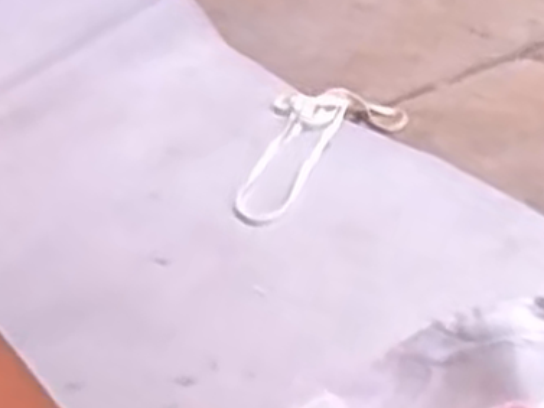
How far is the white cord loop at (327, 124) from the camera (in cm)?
119.0
